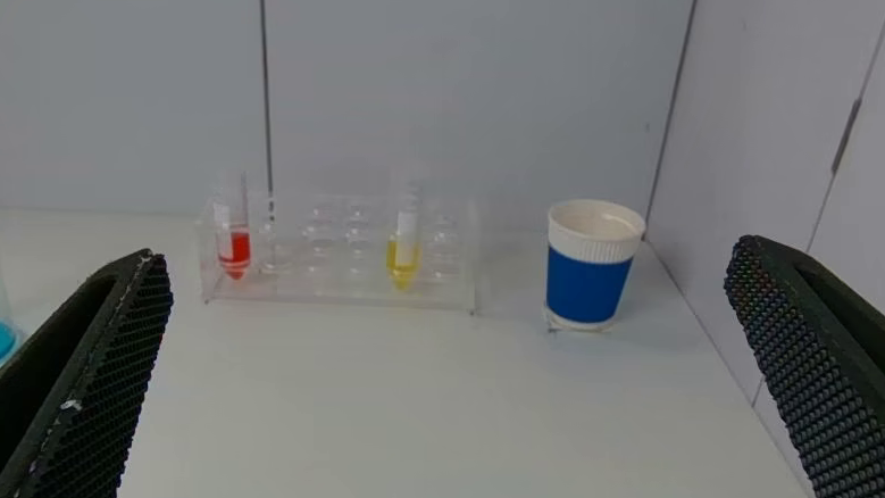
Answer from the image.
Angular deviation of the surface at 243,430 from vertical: 90°
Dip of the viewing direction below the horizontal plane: 26°
